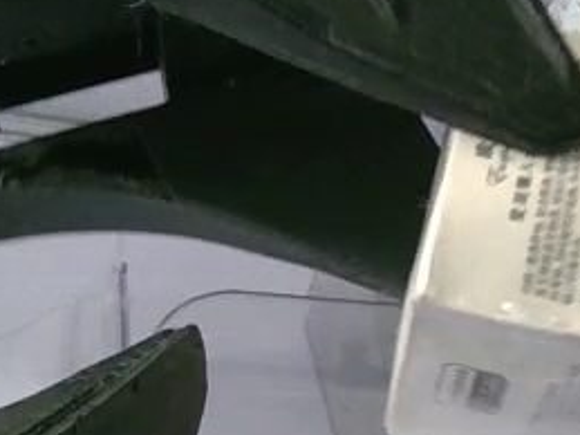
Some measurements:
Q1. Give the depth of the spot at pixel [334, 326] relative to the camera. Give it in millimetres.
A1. Estimated at 956 millimetres.

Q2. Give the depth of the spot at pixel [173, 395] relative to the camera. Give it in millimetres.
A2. Estimated at 145 millimetres.

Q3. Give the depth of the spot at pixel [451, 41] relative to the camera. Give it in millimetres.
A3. Estimated at 145 millimetres.

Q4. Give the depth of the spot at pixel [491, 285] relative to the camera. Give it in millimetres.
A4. Estimated at 131 millimetres.

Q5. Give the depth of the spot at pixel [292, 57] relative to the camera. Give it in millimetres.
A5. Estimated at 152 millimetres.

